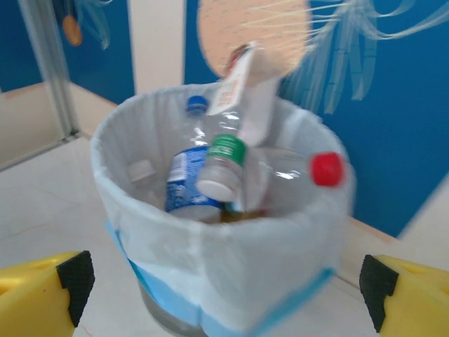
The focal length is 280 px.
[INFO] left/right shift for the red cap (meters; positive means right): +0.087
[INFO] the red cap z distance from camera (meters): 0.238
